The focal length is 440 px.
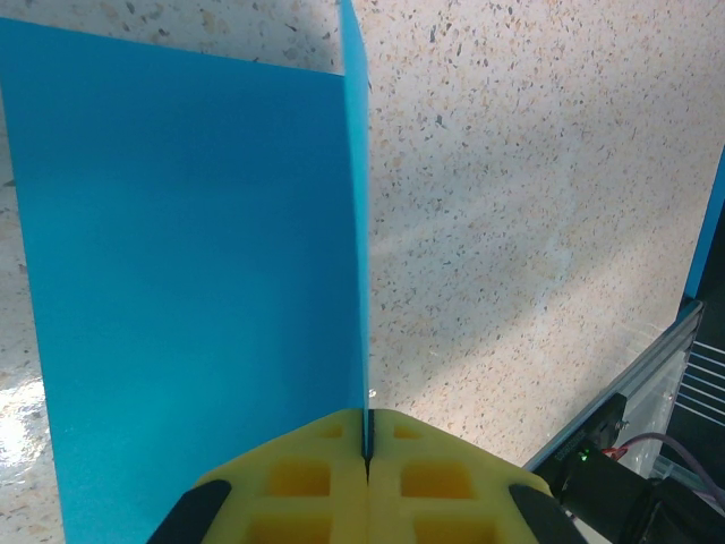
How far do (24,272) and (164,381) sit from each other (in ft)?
0.171

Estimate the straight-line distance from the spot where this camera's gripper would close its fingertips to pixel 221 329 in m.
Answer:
0.076

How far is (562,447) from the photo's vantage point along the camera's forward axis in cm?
39.8

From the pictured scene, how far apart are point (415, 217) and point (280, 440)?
135mm

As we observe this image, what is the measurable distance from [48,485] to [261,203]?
0.355 ft

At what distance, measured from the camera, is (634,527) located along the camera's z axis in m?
0.347

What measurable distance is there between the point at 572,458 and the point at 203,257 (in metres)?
0.397

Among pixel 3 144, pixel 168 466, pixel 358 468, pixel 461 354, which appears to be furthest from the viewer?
pixel 461 354

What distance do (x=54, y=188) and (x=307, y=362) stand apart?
103 mm

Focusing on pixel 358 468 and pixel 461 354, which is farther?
pixel 461 354

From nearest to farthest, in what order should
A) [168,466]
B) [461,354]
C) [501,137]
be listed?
[168,466] → [501,137] → [461,354]

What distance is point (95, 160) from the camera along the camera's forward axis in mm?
114

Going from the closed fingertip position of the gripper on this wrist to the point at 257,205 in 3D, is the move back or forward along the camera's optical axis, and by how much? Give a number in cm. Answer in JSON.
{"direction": "forward", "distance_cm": 5.2}

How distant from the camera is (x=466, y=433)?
0.935ft

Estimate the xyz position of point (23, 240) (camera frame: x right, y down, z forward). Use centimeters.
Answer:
(-8.5, -0.8, 11.0)

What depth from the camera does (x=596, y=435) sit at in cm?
43.1

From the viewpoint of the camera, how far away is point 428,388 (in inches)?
9.52

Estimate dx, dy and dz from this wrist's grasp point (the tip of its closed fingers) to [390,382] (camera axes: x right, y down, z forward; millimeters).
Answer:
(13, 21, 126)

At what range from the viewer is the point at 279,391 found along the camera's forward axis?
0.170 meters

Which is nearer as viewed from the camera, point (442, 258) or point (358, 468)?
point (358, 468)

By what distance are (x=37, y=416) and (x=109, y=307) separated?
0.122 feet

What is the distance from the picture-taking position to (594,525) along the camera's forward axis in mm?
376

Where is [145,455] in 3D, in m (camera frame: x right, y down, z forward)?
(-0.073, 0.061, 0.146)

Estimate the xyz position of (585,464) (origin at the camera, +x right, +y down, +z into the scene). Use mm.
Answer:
(200, 173, 393)

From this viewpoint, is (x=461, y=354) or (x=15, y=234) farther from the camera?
(x=461, y=354)

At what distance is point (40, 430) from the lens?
0.126 metres

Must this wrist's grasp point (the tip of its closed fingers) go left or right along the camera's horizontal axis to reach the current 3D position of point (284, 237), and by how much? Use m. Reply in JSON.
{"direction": "left", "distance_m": 0.028}
